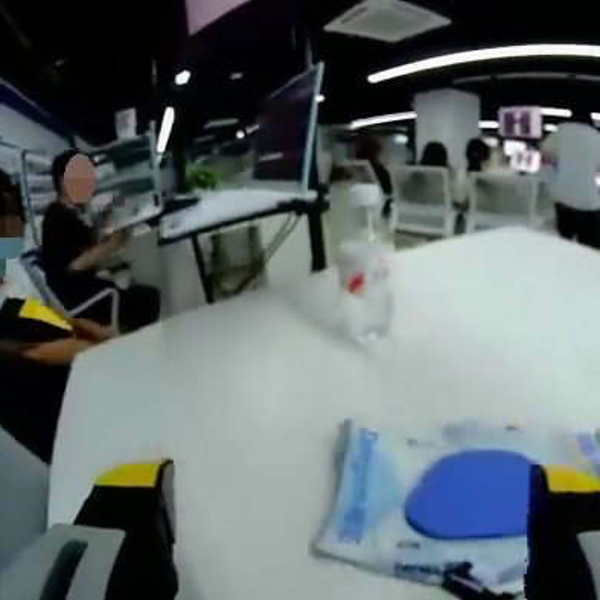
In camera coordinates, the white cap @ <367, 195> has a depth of 312 mm.
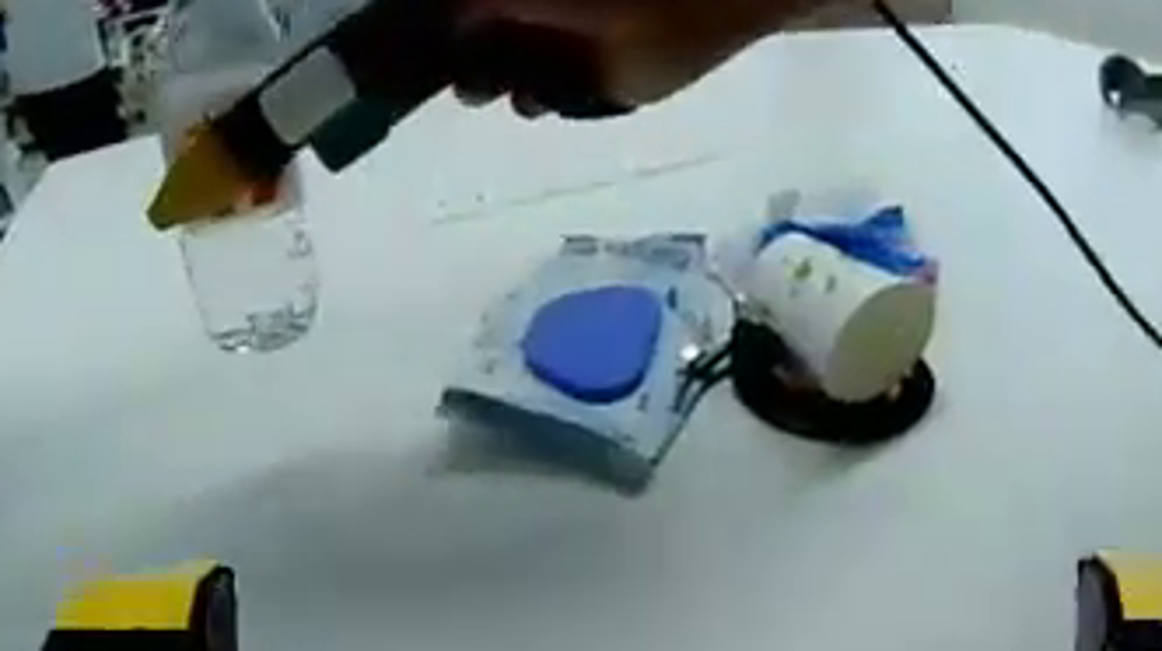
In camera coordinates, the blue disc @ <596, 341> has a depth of 414 mm.
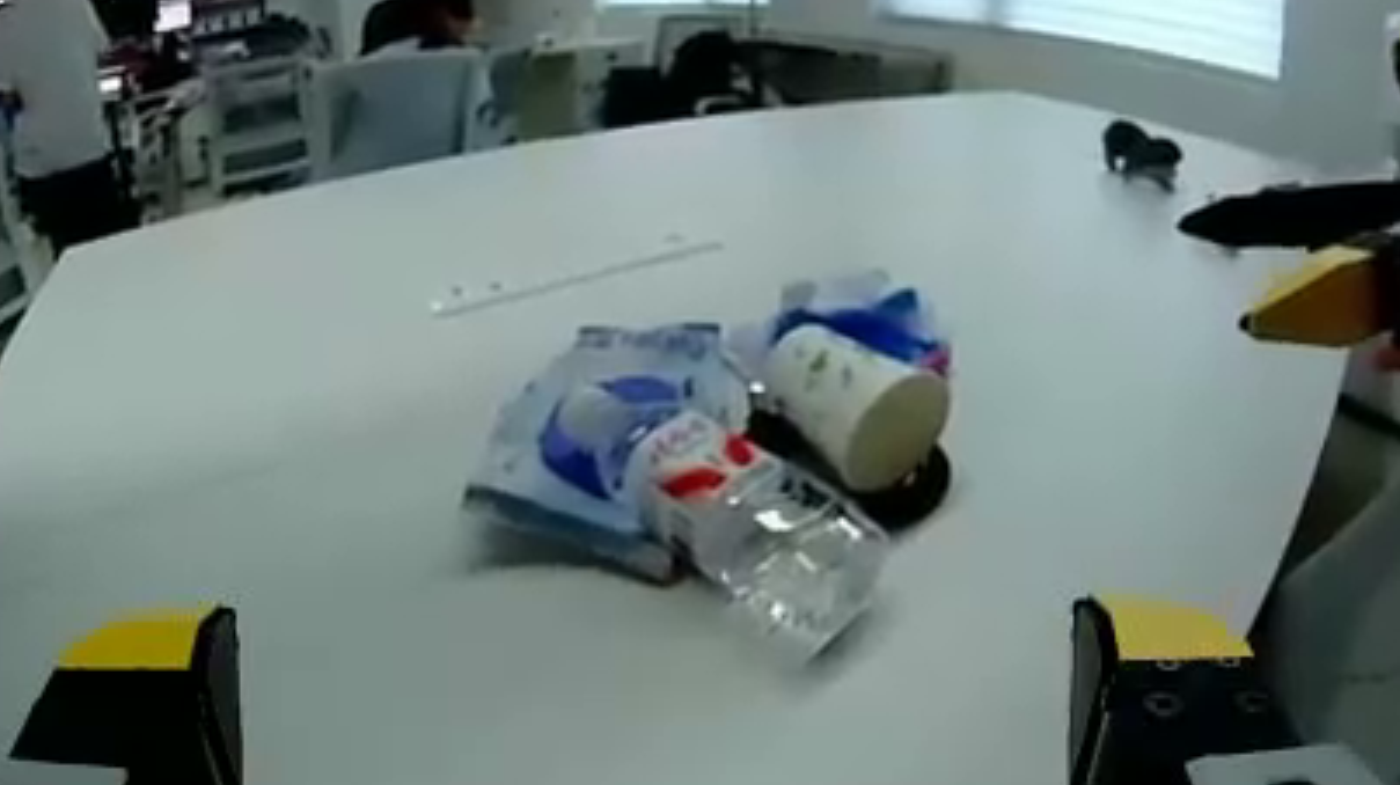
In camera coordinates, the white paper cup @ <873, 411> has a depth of 324 mm.
